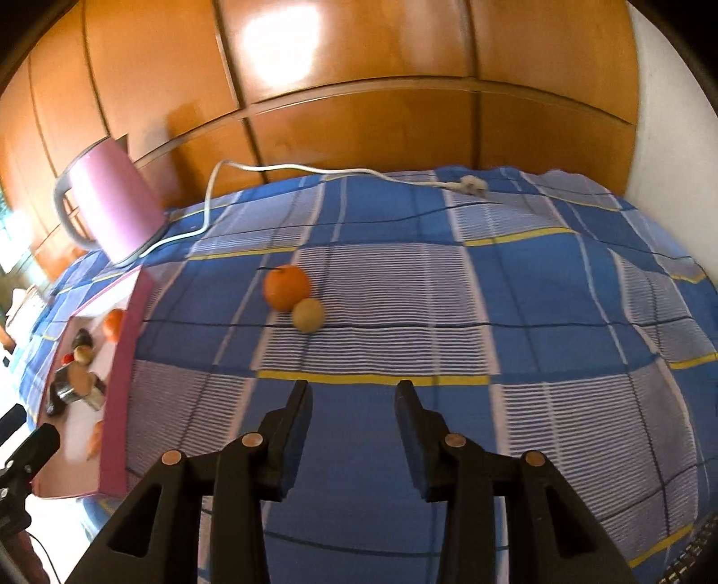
Question: depth of pixel [492, 364]
Use millimetres. Just the number.
Answer: 172

Question: What's the spatial distance between pixel [299, 252] and pixel [239, 253] in millimetres? Just the number.
Answer: 85

Question: Find the distance between pixel [252, 420] and the camera. Use millimetres. Just the number.
Answer: 169

Question: Please compute the straight-line distance between pixel [492, 364] and pixel [376, 495]. Use millimetres. Just the number.
Answer: 114

Question: Check: pixel [239, 253] nearer than 200 mm to camera?
Answer: no

Question: Check whether the distance from the camera to pixel [451, 307] is below 500 mm.
Answer: yes

